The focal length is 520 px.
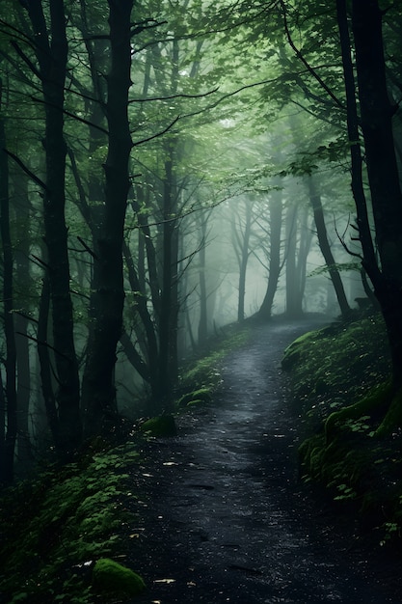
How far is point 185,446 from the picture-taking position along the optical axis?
830cm

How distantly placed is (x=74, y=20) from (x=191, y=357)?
14083mm

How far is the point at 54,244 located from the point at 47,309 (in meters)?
3.03

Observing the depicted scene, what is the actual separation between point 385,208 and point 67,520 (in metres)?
5.45

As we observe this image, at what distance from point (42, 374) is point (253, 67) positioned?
7.97m

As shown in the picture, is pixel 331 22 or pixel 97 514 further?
pixel 331 22

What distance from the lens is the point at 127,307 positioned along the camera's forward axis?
707 inches

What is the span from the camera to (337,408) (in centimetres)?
902

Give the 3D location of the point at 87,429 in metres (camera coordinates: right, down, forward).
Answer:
(-1.92, 2.15, 8.74)

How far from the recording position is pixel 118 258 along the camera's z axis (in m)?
8.75

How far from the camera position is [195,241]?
37.6m

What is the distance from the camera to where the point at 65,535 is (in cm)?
540

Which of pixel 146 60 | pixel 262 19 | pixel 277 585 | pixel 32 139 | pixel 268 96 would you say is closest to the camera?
pixel 277 585

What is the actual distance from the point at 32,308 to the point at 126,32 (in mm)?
13001

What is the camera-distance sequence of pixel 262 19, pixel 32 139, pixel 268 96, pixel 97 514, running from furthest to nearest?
pixel 32 139
pixel 268 96
pixel 262 19
pixel 97 514

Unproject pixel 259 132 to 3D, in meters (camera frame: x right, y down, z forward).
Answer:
(1.37, -3.95, 12.10)

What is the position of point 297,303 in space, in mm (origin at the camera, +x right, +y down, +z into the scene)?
(5848, 88, 31438)

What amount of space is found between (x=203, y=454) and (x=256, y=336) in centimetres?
1574

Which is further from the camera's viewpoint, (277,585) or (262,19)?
(262,19)

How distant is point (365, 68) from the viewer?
6.88m

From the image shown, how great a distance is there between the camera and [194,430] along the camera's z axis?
31.0 ft

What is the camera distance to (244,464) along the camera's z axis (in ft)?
25.2
